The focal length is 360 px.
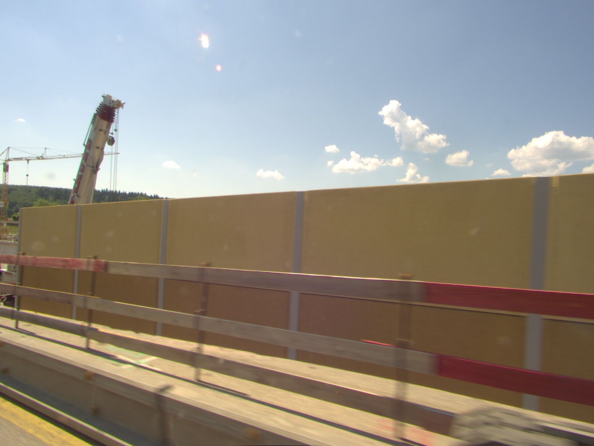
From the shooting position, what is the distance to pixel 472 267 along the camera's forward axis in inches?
290

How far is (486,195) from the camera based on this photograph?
7308mm

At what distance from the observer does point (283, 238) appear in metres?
9.50

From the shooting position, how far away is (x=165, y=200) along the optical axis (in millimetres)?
11767

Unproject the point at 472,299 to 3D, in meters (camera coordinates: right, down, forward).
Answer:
(3.42, 1.44, 7.33)

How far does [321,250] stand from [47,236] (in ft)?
42.9

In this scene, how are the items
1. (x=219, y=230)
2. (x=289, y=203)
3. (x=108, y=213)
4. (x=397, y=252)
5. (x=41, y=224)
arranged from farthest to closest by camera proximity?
(x=41, y=224)
(x=108, y=213)
(x=219, y=230)
(x=289, y=203)
(x=397, y=252)

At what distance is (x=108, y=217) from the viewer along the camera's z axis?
13186 millimetres

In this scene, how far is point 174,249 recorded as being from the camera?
11412 millimetres

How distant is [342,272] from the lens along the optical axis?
28.4 ft

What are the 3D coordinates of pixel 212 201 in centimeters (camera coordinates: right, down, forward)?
(-252, -62, 1073)

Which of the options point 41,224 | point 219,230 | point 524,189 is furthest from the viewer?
point 41,224

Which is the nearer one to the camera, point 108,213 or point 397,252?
point 397,252

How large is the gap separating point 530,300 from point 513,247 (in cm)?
94

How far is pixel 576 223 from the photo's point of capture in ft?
21.8

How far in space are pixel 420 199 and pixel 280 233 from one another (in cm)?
352

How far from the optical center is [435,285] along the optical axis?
25.1 feet

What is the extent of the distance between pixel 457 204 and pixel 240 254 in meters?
5.59

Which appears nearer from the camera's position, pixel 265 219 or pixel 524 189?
pixel 524 189

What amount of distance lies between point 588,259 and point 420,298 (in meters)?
2.86

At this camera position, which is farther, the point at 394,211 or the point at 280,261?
the point at 280,261

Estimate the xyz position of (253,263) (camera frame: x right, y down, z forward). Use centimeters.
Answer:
(-118, 106, 988)

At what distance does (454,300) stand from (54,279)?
50.6 feet
